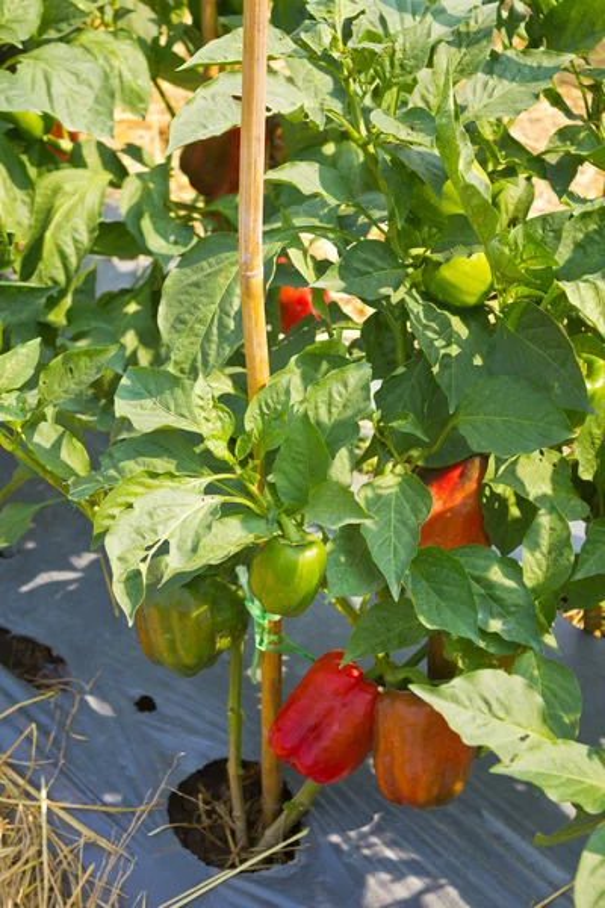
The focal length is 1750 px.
From where the picture was taken, the unripe green pepper at (191, 624) is about 1.36 m away.
The plant stem at (236, 743) is at a depth of 1.42 m.
The range from the camera to the point at (55, 627) is 1.70 m.
The distance from the camera to the point at (560, 761) is 1.05 m.
From the viewpoint of this photo, the point at (203, 724) is 1.58 m away.
The z-distance from the camera to the point at (531, 768) is 1.03 m.
